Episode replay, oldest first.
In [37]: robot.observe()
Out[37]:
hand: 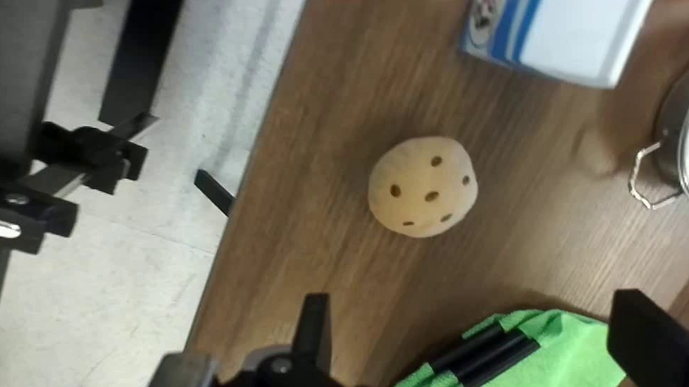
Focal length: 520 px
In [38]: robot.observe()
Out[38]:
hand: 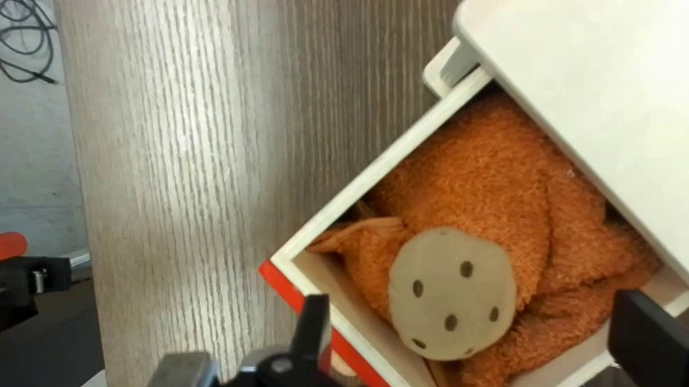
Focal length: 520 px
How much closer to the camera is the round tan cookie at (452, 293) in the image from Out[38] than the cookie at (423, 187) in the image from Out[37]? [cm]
5.3 centimeters

